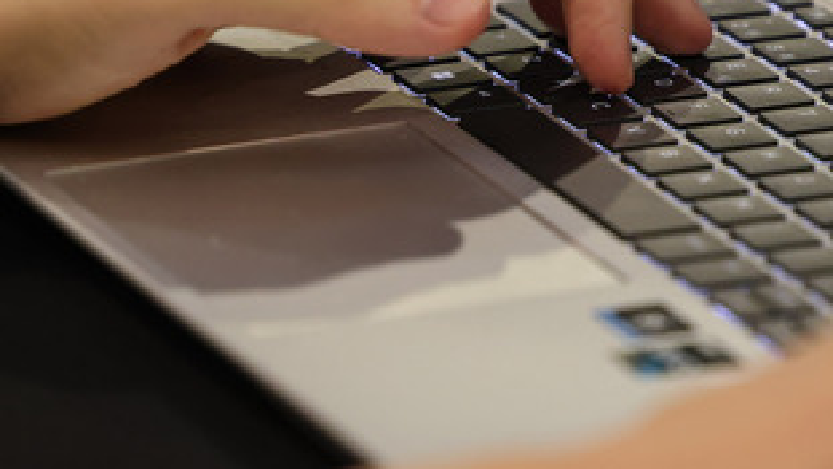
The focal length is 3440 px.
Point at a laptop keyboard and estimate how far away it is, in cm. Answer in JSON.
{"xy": [770, 159], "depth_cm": 78.9}
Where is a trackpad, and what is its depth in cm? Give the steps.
Location: (330, 226)
Endpoints: (52, 178), (614, 280)
Span in pixels = √((614 − 52)² + (280 − 178)²) = 571 px
True span ≈ 12.4 cm
Depth = focal length × true span ÷ span in pixels = 3440 × 12.4 ÷ 571 = 74.7 cm
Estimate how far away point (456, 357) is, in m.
0.695
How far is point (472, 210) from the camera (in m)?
0.762
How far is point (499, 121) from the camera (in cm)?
80.6
